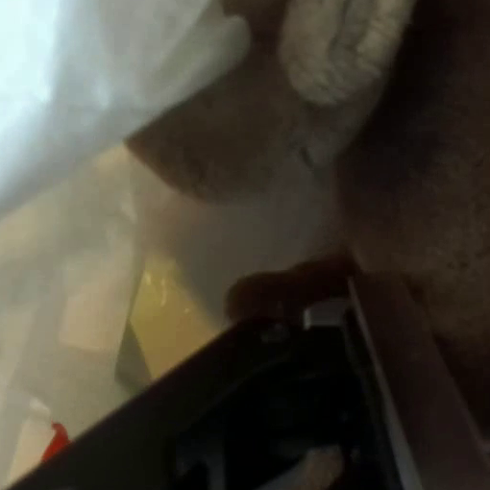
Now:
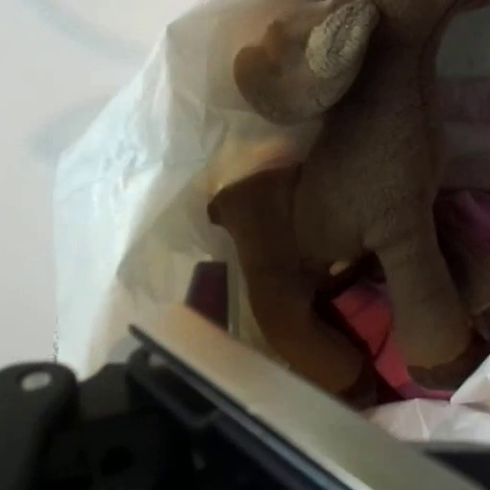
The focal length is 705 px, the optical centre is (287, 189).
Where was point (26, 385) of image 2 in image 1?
on the gripper
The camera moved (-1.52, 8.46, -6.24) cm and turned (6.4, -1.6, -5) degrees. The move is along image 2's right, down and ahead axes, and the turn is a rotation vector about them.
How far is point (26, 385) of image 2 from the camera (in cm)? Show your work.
Match in image 1: it moves with the camera, so can't triangulate
Depth by eye ≈ 10.0 cm
